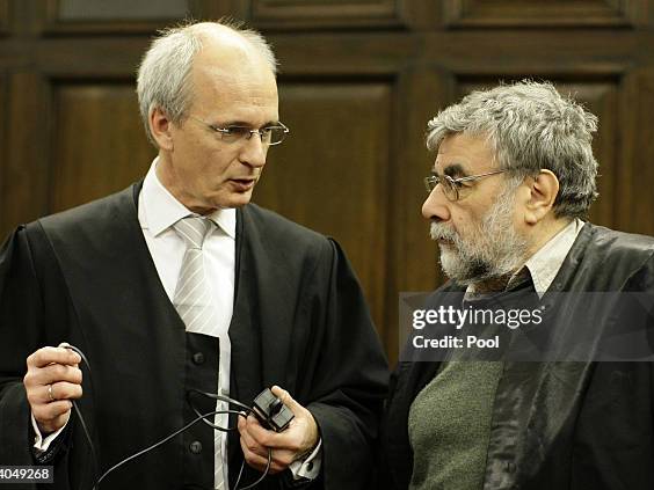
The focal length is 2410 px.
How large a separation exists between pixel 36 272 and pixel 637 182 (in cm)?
253

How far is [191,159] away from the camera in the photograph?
5.53m

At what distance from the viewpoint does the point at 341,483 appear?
17.7 ft

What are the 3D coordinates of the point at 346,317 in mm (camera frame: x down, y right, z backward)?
(178, 47, -5875)

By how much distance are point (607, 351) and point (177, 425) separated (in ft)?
3.46

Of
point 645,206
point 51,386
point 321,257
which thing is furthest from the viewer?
point 645,206

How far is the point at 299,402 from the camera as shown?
18.4 ft

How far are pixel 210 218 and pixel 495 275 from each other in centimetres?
79

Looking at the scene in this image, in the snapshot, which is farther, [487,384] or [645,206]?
[645,206]

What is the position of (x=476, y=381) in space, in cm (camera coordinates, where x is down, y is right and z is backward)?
(29, 32, -514)

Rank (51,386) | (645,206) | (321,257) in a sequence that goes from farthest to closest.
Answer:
1. (645,206)
2. (321,257)
3. (51,386)

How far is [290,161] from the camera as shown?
7.90m

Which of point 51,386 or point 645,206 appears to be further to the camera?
point 645,206

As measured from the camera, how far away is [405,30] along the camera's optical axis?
25.5ft

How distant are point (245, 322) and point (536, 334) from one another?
31.1 inches

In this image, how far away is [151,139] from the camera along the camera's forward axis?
5.82m

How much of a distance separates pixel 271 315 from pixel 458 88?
2310 mm

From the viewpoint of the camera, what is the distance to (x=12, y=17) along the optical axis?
8238mm

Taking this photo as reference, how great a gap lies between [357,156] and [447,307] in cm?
234

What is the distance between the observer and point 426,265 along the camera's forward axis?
7686mm

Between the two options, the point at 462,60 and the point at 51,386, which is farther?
the point at 462,60

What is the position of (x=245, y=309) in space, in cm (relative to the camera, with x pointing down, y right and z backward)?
(15, -19, -552)

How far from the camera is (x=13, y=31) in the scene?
8254mm
